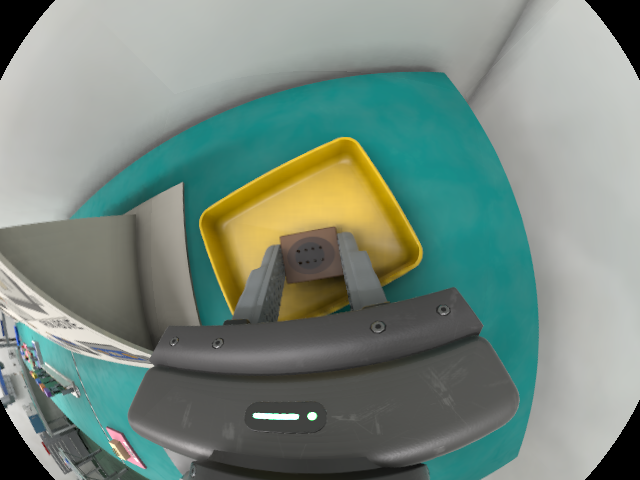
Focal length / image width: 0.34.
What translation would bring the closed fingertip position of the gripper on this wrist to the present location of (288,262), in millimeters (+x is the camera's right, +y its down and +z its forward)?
(-15, 8, -6)

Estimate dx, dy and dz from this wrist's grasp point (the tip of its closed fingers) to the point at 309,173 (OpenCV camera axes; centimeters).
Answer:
(-0.3, -6.3, 2.3)

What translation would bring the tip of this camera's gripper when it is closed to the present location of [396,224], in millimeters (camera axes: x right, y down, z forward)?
(64, -19, 3)

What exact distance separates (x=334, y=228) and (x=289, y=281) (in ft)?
0.156

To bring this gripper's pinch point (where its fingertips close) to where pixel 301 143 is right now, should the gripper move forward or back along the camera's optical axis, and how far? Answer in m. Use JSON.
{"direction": "forward", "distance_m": 0.034}

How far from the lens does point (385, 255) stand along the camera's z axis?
16.1 cm

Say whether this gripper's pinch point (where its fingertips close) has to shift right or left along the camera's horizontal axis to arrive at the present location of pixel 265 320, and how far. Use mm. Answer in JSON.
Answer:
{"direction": "left", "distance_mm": 18}

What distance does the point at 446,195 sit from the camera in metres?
0.167

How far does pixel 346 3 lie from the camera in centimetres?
11.0

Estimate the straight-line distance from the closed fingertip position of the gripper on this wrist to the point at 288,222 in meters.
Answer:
0.035

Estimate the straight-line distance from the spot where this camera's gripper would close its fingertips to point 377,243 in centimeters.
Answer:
5.2

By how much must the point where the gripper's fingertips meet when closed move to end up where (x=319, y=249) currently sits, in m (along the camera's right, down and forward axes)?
(0.006, -0.001, -0.007)

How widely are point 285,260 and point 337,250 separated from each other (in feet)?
0.119

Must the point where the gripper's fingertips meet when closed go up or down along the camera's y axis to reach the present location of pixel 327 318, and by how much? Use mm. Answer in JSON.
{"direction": "down", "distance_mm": 16}

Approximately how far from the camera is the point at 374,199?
167 mm

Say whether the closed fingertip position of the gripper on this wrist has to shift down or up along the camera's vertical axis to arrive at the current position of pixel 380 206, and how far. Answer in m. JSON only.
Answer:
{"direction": "up", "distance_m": 0.034}

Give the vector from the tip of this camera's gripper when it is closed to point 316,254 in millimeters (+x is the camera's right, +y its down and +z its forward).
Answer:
(4, 2, -7)

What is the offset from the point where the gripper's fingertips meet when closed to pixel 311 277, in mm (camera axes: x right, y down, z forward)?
(0, 18, -8)

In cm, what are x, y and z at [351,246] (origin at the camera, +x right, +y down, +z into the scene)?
(1.9, 0.4, 12.6)

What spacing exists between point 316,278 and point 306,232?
0.105 feet
